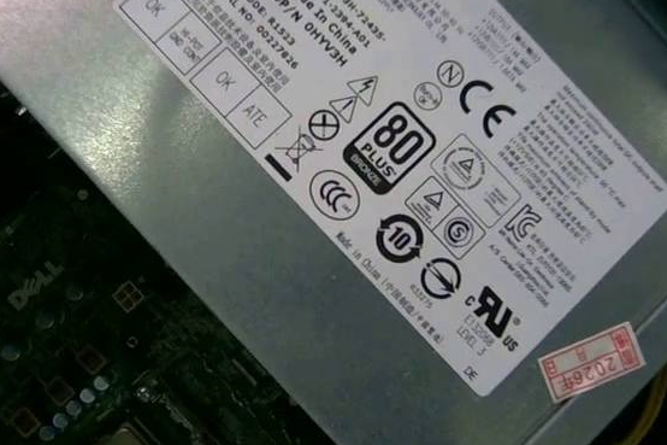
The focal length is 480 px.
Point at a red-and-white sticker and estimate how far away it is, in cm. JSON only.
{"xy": [574, 369], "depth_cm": 6.9}
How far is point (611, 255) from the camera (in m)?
0.070
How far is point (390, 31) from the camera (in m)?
0.069
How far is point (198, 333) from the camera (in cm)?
20.6
